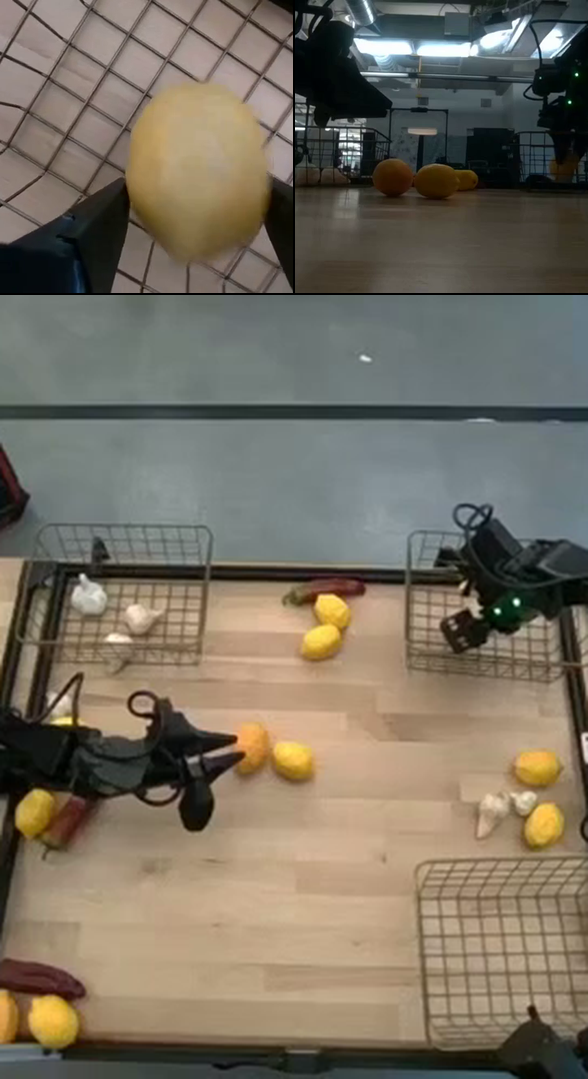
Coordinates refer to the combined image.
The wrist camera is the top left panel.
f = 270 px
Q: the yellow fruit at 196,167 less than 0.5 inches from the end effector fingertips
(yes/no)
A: No.
